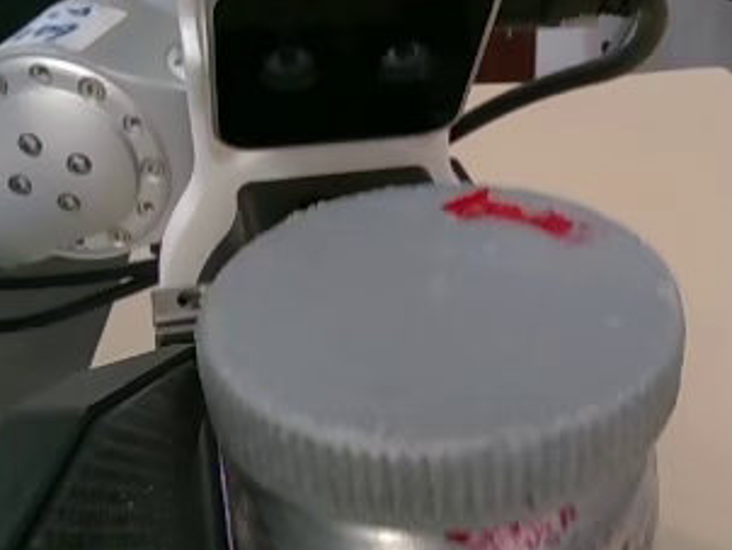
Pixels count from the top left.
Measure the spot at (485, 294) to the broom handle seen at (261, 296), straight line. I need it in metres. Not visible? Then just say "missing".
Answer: missing
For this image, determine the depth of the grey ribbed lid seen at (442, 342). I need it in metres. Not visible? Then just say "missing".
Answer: 0.086 m
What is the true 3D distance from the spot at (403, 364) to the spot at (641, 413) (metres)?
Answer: 0.021 m
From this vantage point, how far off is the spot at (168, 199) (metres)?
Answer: 0.256 m
